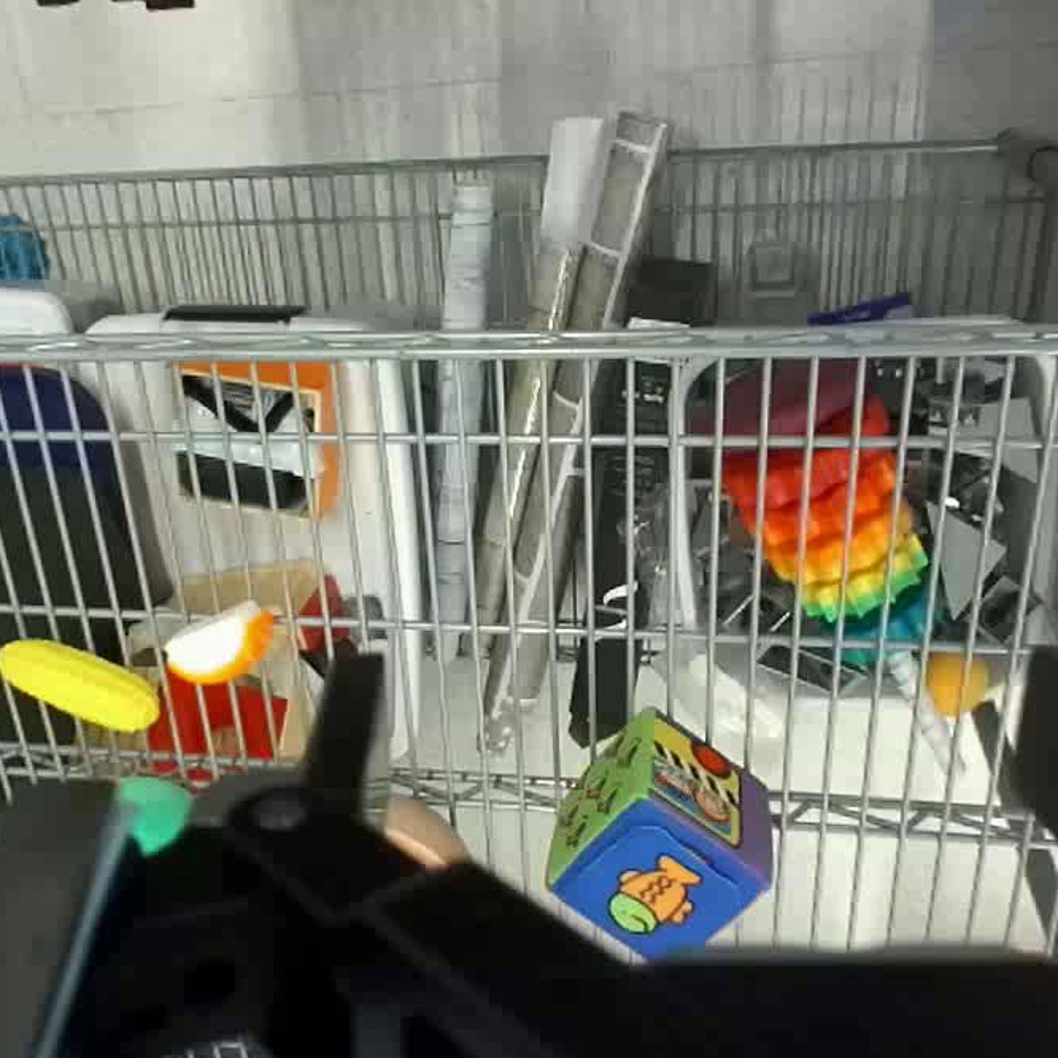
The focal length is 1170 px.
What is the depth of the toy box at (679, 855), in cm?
53.5
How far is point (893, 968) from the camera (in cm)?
9.7
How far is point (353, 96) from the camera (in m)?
1.199
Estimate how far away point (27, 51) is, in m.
1.255
